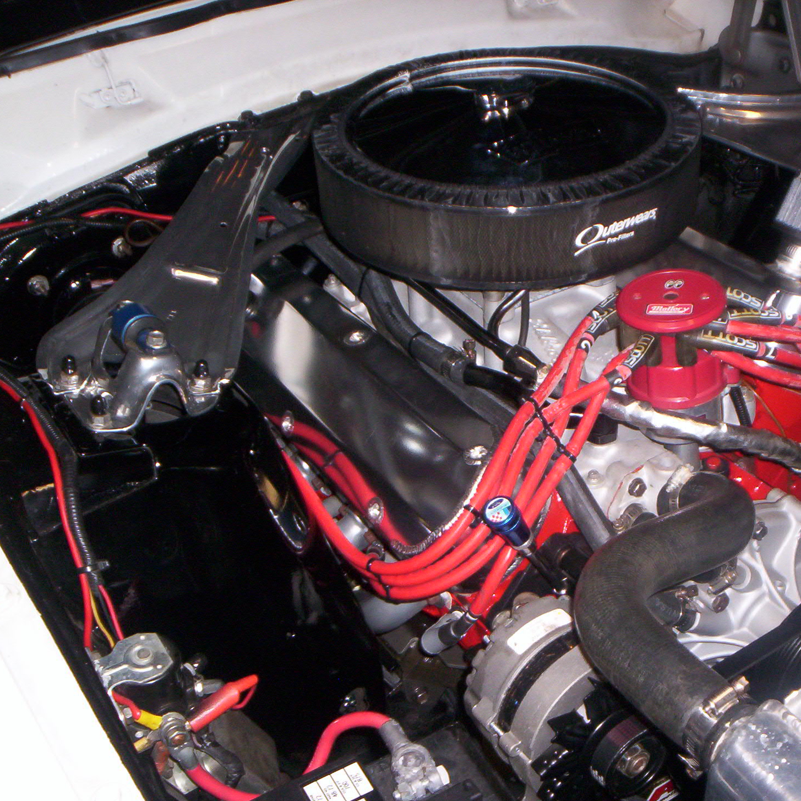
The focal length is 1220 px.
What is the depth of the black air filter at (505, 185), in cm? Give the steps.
Endpoints: (317, 170), (698, 170)
Real size ≈ 36.6 cm
Size in the image = 698 - 317 = 381 px
Depth = focal length × real size / size in the image = 1220 × 36.6 / 381 = 117.2 cm
